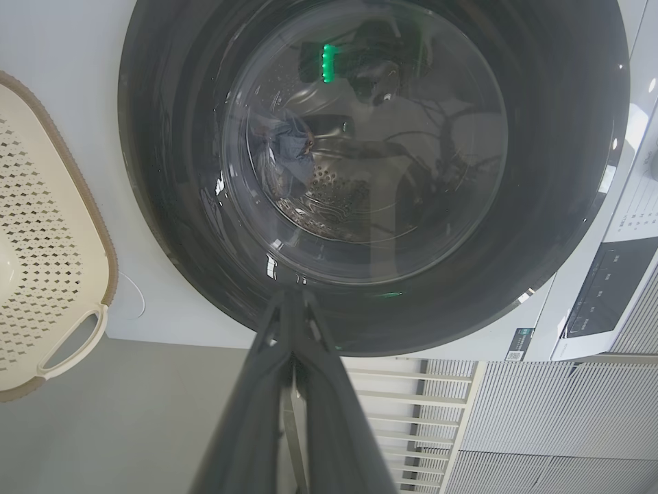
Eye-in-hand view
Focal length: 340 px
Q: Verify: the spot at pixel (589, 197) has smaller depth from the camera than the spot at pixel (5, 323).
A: yes
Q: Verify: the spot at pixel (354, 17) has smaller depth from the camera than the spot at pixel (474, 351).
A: yes
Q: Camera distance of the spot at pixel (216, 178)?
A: approximately 350 millimetres
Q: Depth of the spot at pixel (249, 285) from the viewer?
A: approximately 392 millimetres
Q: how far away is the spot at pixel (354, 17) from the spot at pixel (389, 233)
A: approximately 223 millimetres
